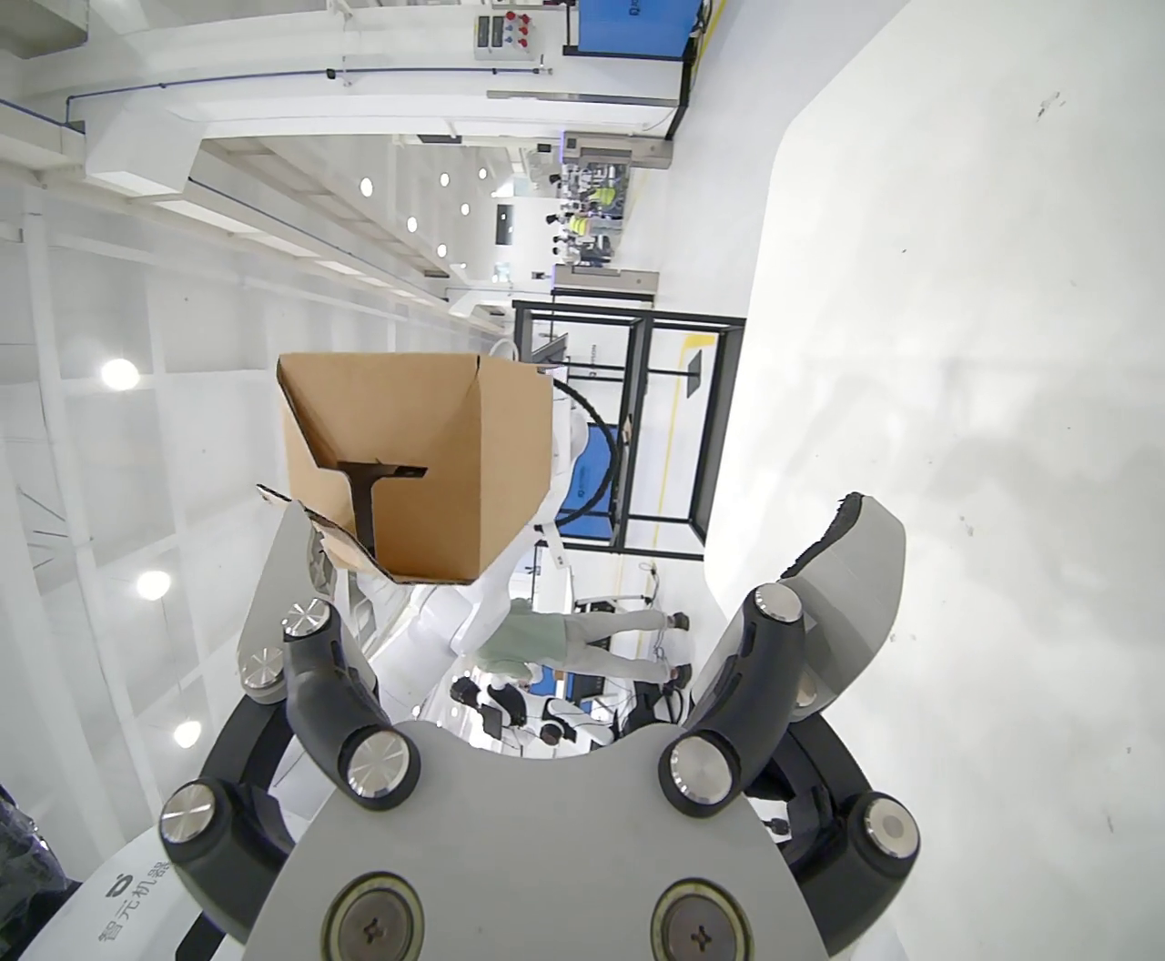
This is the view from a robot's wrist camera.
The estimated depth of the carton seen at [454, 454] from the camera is 159 mm.
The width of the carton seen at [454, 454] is 114 mm.
